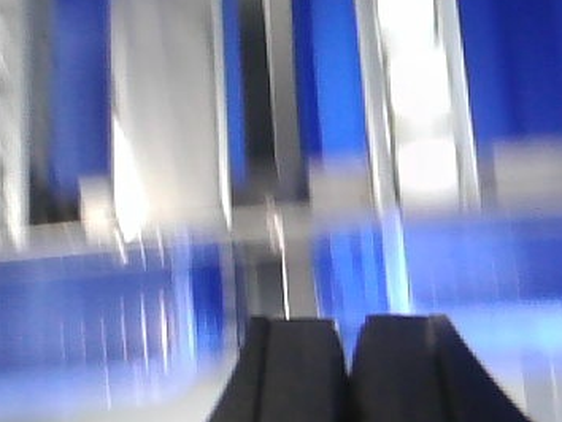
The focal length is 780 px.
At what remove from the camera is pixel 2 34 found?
297mm

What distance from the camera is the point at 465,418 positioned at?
0.291 ft

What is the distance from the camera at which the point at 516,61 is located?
0.75 m

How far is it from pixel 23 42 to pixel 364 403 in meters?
0.24

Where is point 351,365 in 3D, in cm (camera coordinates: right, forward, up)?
(1.0, 10.8, -2.1)

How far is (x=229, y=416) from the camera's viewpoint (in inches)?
3.70

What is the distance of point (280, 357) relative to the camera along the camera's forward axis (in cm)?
10.5

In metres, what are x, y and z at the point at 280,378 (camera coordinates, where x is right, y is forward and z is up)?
(0.000, 0.100, -0.021)

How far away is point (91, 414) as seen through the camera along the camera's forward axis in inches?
41.22

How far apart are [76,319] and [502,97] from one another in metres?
0.48

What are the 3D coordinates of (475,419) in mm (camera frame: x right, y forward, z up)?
(22, 89, -23)

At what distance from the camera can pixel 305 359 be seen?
10.4 cm

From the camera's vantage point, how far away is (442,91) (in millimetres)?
305

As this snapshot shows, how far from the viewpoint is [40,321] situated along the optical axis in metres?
0.86
